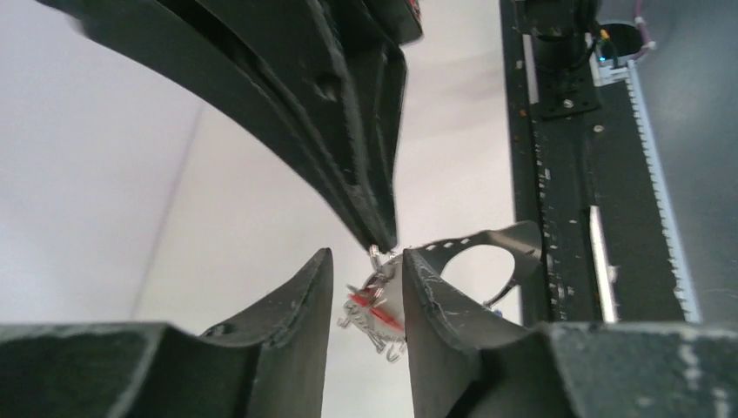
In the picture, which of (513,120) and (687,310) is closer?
(687,310)

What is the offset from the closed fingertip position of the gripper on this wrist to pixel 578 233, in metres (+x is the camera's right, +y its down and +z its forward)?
(0.244, 0.010, 0.287)

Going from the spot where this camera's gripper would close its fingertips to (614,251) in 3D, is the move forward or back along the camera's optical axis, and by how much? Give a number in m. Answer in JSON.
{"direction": "forward", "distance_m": 0.262}

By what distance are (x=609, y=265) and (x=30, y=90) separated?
89.1 cm

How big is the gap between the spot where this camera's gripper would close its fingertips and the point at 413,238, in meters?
0.387

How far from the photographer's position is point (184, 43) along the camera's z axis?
84 mm

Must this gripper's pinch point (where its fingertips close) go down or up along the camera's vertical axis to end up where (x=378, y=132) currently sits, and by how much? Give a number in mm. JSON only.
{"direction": "up", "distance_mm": 48}

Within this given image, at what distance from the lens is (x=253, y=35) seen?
0.084 meters

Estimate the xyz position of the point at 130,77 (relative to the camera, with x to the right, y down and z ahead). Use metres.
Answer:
(-0.500, -0.277, 0.769)

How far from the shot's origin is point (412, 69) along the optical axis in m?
0.665

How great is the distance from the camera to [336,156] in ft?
0.388

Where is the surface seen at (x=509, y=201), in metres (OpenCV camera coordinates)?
(0.183, -0.012, 0.493)

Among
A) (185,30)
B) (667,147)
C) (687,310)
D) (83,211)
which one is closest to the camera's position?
(185,30)

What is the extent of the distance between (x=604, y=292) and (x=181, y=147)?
869mm

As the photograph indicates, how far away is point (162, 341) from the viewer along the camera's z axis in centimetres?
3.6

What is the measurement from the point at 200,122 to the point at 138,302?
1.419 ft

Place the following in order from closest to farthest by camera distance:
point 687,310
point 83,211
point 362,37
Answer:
point 362,37
point 687,310
point 83,211

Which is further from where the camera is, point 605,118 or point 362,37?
point 605,118

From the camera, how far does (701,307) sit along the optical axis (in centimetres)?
36.0

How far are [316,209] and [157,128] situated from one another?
0.456 meters

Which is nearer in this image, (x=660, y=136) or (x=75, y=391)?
(x=75, y=391)

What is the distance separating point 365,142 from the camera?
0.134 metres

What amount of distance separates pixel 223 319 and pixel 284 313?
605mm

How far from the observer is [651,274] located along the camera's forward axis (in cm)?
38.8

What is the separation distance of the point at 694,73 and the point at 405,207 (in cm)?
39.3

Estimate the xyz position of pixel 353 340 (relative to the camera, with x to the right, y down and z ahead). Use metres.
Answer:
(-0.023, 0.176, 0.505)

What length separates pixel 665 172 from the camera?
420 millimetres
